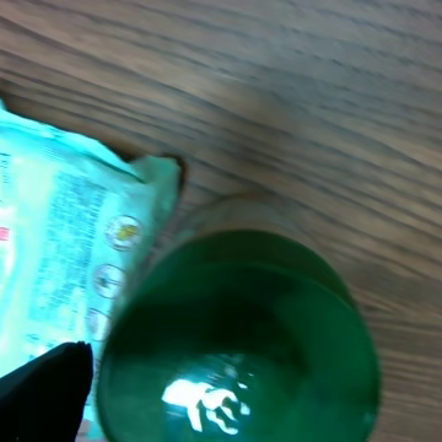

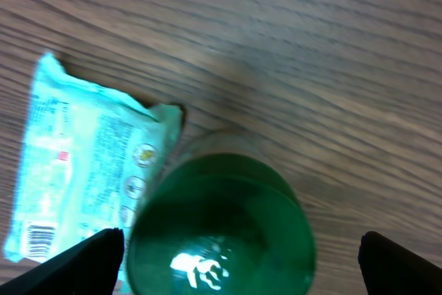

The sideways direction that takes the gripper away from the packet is right.
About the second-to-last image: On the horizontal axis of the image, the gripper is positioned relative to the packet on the right.
